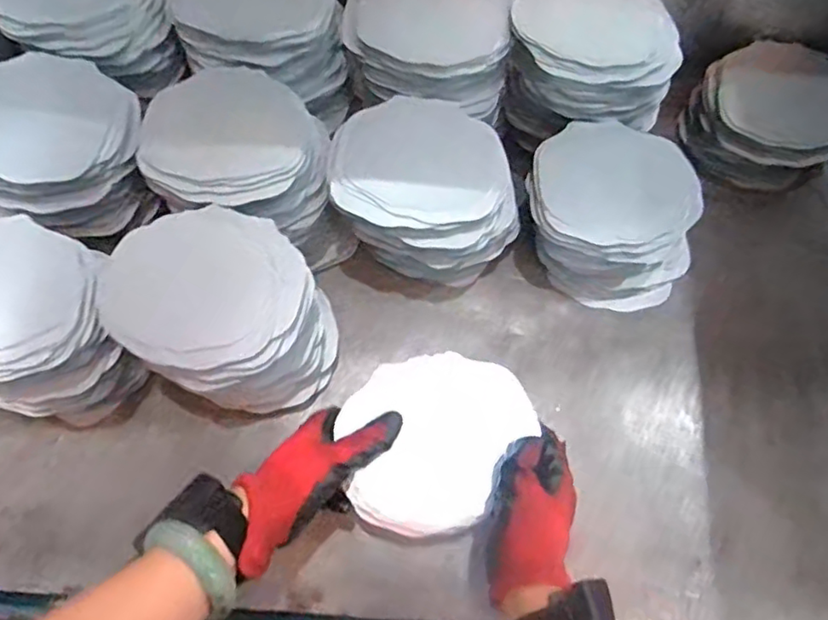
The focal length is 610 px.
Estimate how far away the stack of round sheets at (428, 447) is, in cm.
51.4
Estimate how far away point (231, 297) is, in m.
0.518
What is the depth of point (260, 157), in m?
0.567
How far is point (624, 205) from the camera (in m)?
0.597
